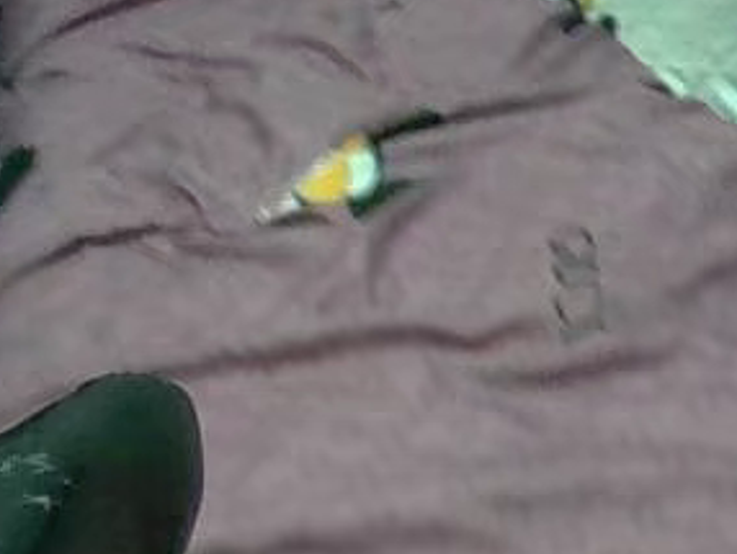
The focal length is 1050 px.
From the lens, point x=354, y=173 is about 64.4 centimetres away.
Depth-wise, of point x=191, y=210 and point x=60, y=426, the nearer is point x=60, y=426.
The depth of point x=655, y=529 is 37.6 centimetres.
The estimated depth of point x=310, y=96 from the camera is 75.0 centimetres.
The distance between the lens and point x=269, y=11 is 89.7 centimetres.
A straight line from point x=354, y=173 to point x=269, y=11 would be 30.5 centimetres long.
The distance between the camera and point x=519, y=362 comes out to 46.9 centimetres.
